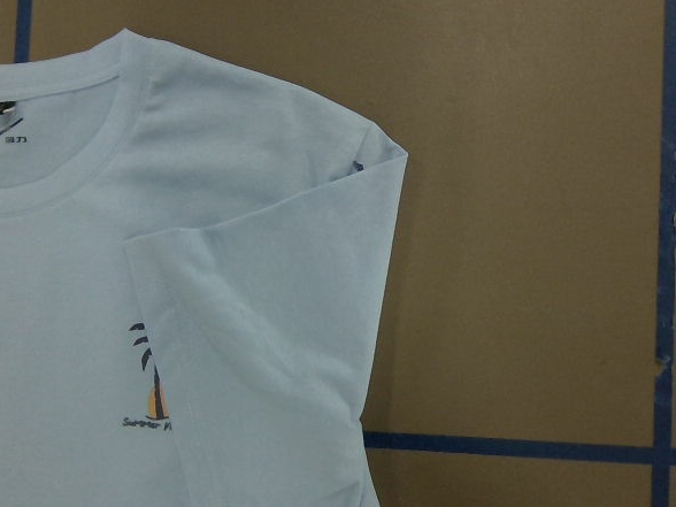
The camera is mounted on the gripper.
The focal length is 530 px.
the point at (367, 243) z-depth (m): 0.317
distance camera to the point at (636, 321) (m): 0.306
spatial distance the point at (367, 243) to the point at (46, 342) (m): 0.207
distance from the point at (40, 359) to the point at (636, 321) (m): 0.356
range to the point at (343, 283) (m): 0.317
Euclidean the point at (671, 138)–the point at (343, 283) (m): 0.209
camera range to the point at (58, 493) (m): 0.326
